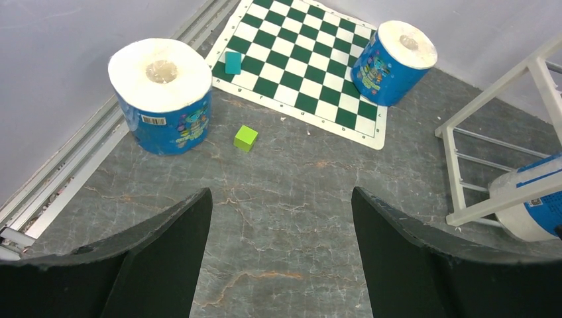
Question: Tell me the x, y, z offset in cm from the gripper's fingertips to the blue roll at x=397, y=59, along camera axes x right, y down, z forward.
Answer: (17.7, -17.7, 29.9)

